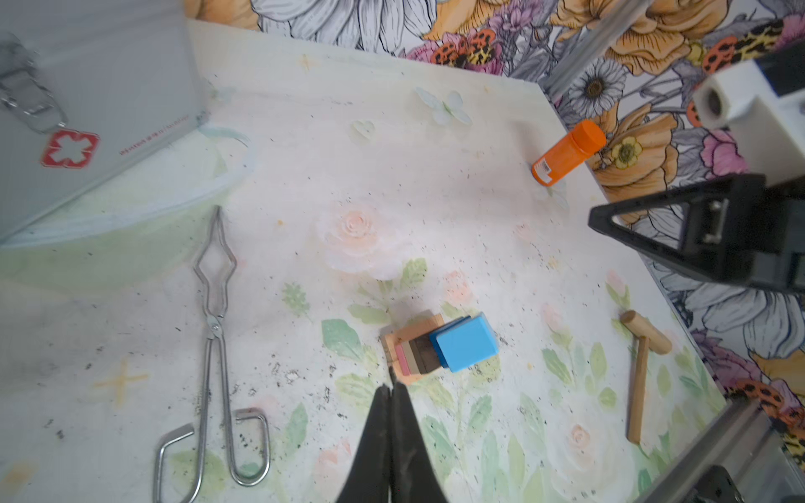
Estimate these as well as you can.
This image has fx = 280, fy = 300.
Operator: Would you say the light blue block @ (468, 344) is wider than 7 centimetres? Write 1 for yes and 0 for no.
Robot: 0
